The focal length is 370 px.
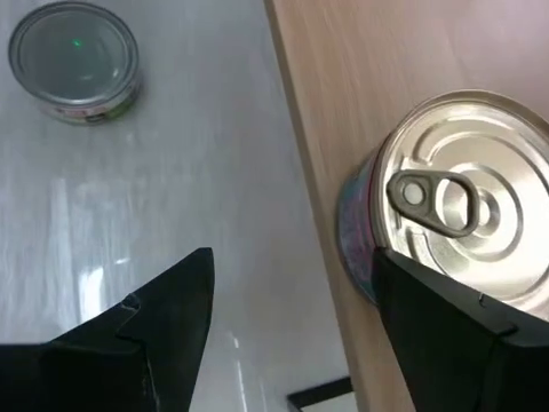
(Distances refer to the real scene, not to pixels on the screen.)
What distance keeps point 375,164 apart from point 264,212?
191 millimetres

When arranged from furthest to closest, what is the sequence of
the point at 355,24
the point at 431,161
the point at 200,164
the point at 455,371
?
the point at 200,164 > the point at 355,24 > the point at 431,161 > the point at 455,371

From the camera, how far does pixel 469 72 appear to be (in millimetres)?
193

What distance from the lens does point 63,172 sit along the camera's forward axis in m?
0.276

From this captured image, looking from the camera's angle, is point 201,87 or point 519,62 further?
point 201,87

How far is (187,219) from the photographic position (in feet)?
0.954

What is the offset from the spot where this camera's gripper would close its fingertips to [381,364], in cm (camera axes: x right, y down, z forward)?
(3.5, 4.6, 4.2)

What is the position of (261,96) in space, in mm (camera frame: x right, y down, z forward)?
(-12, -96, 327)

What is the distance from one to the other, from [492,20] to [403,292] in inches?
7.50

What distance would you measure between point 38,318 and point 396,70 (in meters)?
0.275

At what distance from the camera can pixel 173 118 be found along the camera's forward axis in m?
0.305

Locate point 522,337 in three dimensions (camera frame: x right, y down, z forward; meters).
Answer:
(0.040, 0.021, 0.060)

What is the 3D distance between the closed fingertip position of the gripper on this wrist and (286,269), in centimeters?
19.4

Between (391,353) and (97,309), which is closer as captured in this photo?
(391,353)

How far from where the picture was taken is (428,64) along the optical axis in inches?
7.40

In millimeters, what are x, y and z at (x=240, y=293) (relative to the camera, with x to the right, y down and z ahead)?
(-26, 68, 289)

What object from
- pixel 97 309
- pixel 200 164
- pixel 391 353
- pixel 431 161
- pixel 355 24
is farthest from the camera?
pixel 200 164

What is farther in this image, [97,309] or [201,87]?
[201,87]

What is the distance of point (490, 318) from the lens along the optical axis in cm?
6.6

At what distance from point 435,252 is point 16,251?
0.896 feet

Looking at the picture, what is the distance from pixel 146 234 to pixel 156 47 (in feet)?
0.522

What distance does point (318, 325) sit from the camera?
0.298m

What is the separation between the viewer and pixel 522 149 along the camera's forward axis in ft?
0.432

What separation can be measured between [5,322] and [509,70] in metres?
0.348

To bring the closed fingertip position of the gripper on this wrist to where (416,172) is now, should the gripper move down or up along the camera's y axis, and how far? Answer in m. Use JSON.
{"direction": "up", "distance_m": 0.029}

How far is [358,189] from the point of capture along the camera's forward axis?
5.14 inches

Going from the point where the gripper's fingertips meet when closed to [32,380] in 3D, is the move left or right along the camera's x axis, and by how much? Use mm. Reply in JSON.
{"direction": "left", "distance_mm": 32}
